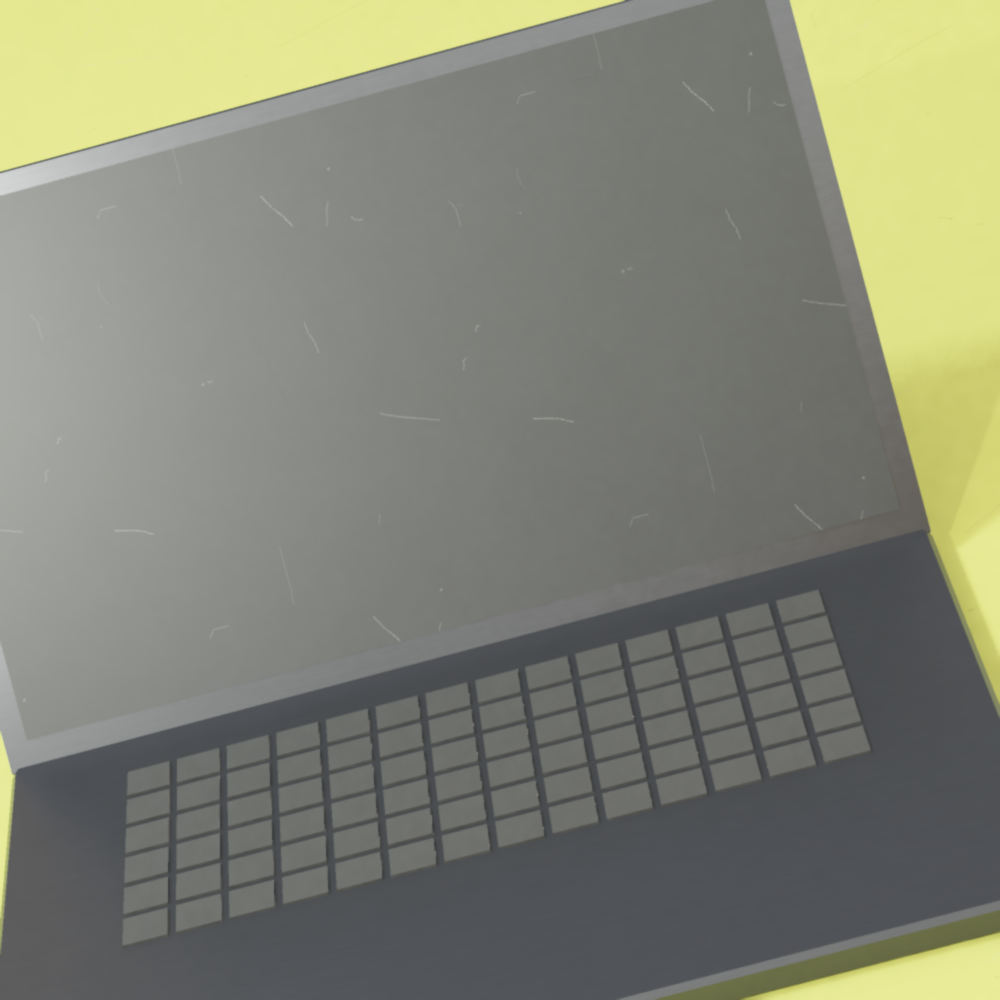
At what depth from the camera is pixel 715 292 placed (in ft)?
4.218

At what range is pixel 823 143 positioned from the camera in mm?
1283

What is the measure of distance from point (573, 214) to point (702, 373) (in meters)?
0.076

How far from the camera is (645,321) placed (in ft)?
4.223

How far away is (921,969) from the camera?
1079 mm

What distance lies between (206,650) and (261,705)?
29mm

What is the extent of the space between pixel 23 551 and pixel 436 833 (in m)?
0.213

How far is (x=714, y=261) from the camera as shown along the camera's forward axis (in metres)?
1.285

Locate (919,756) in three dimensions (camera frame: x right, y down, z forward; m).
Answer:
(0.140, 0.086, 1.158)

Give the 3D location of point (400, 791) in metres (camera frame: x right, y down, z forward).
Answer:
(-0.035, 0.103, 1.220)

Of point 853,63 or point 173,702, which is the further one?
point 853,63

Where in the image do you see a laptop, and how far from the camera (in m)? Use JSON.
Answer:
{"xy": [474, 545], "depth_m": 1.292}

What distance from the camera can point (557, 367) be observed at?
1.289m

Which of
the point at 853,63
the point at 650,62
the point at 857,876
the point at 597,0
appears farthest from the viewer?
the point at 597,0

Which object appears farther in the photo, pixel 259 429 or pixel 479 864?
pixel 259 429

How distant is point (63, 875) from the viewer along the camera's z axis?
4.036 ft

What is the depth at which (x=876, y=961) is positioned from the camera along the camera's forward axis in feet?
3.557

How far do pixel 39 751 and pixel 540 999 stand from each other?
0.935ft
